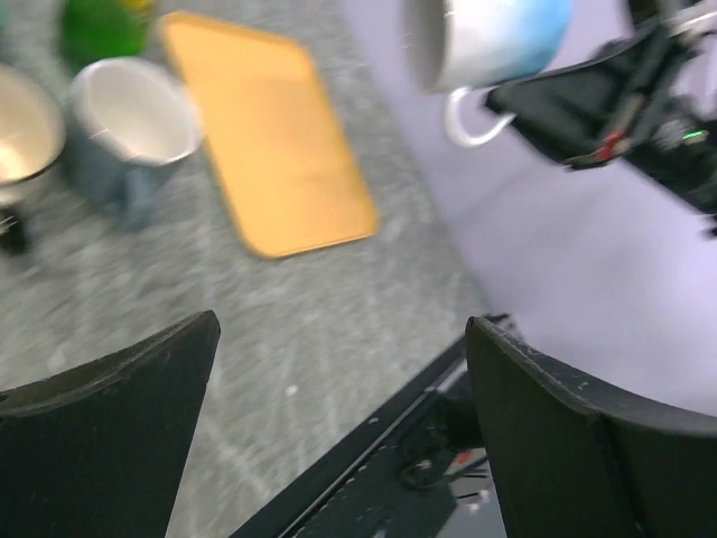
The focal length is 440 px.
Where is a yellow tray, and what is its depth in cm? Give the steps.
Position in the image: (297, 196)
Edge pixels: (229, 24), (318, 248)
Size in the image = sqrt((318 - 229)^2 + (248 - 24)^2) = 241 px
Real size ≈ 31.2 cm
Depth = focal length * real size / size in the image = 440 * 31.2 / 241 = 57.0 cm
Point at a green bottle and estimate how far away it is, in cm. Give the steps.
Position in the image: (98, 28)
Edge pixels: (61, 34), (148, 34)
Size in the image = 148 - 61 = 87 px
Real size ≈ 7.0 cm
Depth = focal length * real size / size in the image = 440 * 7.0 / 87 = 35.4 cm
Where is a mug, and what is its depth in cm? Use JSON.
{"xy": [136, 129], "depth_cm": 33.4}
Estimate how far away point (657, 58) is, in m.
0.292
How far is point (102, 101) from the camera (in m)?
0.304
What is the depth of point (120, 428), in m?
0.090
